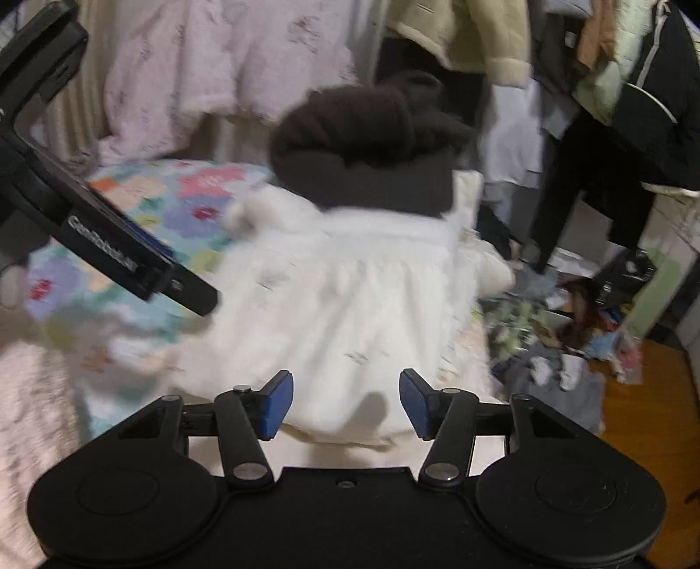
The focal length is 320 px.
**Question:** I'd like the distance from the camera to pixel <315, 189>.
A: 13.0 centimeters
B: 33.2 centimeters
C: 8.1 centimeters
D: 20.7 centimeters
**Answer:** B

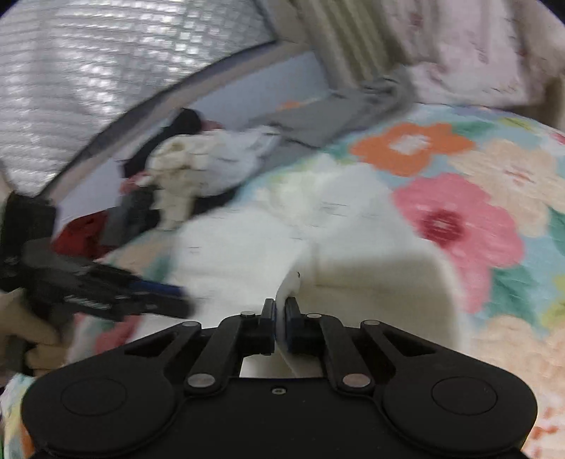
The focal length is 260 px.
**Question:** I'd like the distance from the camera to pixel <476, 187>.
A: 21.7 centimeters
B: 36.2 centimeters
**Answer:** A

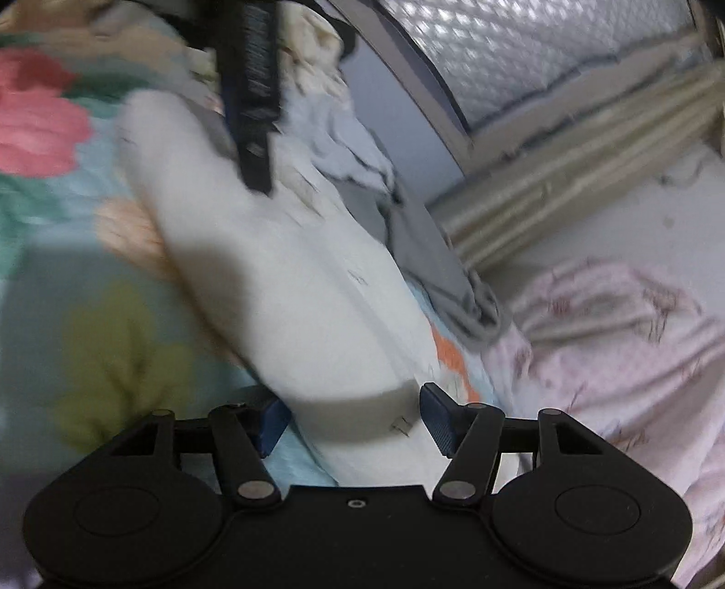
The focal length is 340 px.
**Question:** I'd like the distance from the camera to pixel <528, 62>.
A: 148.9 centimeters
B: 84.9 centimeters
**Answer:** B

